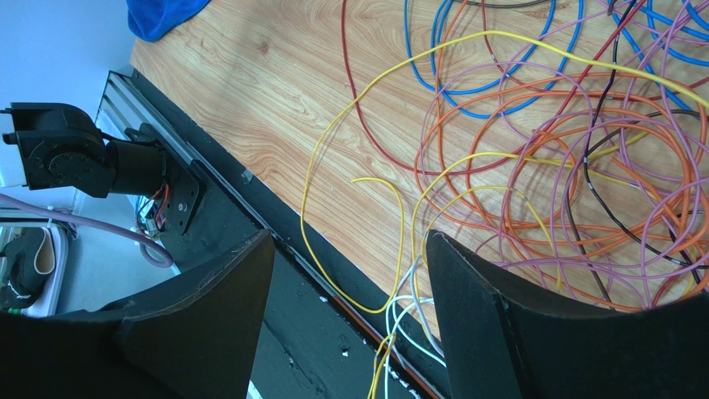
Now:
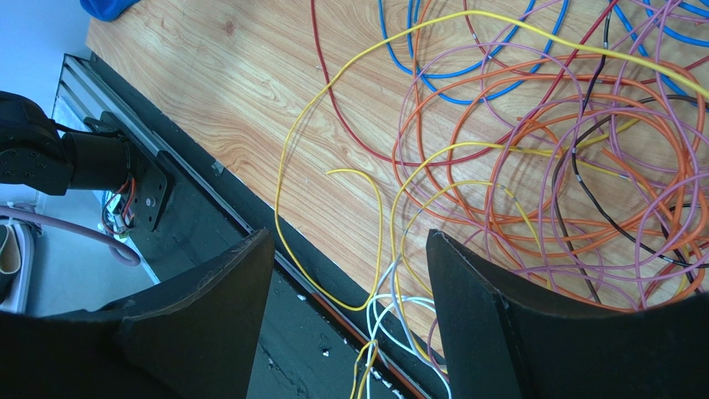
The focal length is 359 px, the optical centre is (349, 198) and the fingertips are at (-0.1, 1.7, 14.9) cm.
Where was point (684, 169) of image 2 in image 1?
[688, 178]
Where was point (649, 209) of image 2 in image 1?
[653, 213]
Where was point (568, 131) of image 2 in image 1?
[577, 140]
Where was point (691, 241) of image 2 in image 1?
[697, 244]
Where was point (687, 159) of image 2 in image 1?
[691, 169]
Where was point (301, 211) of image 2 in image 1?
[325, 217]
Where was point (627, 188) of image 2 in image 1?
[637, 197]
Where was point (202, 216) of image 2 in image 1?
[230, 222]
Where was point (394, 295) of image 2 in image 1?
[413, 297]
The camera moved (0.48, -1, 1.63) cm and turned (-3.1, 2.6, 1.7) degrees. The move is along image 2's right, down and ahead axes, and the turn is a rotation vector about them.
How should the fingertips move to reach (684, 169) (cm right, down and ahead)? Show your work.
In image 1: (688, 178)
Lens distortion: small
Without the rotation = (688, 178) rotated by (3.1, -2.6, -1.7) degrees = (659, 150)
Parallax in x = 659 - 684 = -25 px
Pixels from centre = 659 - 349 = 310 px
Depth = (focal length * move right - pixels from centre * move ahead) / parallax = (359 * 0.48 - 310 * 1.63) / (-25) = (172.32 - 505.3) / (-25) = -332.98 / (-25) = 13.3 cm
Right of the camera ~ 12.6 cm
Down from the camera ~ -1.1 cm
From the fingertips = (right, down, depth) - fingertips = (12.6, -1.1, 13.3) - (-0.1, 1.7, 14.9) = (12.7, -2.8, -1.6) cm
Would closing now pinch that exact spot? no
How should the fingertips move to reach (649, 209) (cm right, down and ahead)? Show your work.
In image 1: (653, 213)
Lens distortion: small
Without the rotation = (653, 213) rotated by (3.1, -2.6, -1.7) degrees = (626, 185)
Parallax in y = 185 - 209 = -24 px
Pixels from centre = 185 - 198 = -13 px
Depth = (focal length * move down - pixels from centre * move ahead) / parallax = (359 * (-1) - (-13) * 1.63) / (-24) = (-359 - (-21.19)) / (-24) = -337.81 / (-24) = 14.1 cm
Right of the camera = (x - centre x) * depth / focal length = (649 - 349) * 14.1 / 359 = 11.8 cm
Down from the camera = (y - centre y) * depth / focal length = (209 - 198) * 14.1 / 359 = 0.4 cm
From the fingertips = (right, down, depth) - fingertips = (11.8, 0.4, 14.1) - (-0.1, 1.7, 14.9) = (11.9, -1.3, -0.8) cm
Would closing now pinch that exact spot? no
